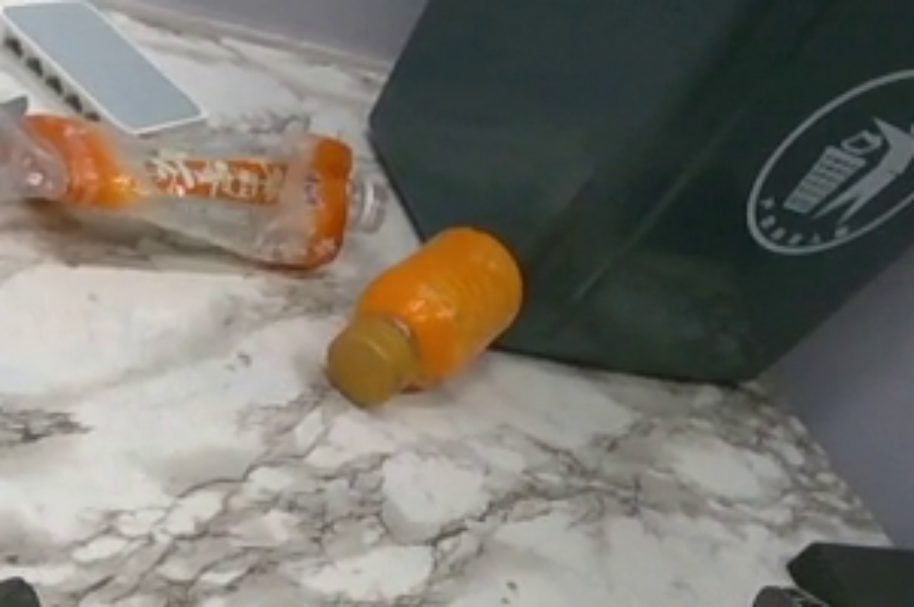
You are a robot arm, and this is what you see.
If a crop mistakenly cut the part of the bin seen at (757, 1) out of the photo, which half was kept, left or right?
Answer: Left
Would a gripper starting at the left edge of the image have more or less risk of hitting the bin seen at (757, 1) than one at the right edge?
Answer: Less
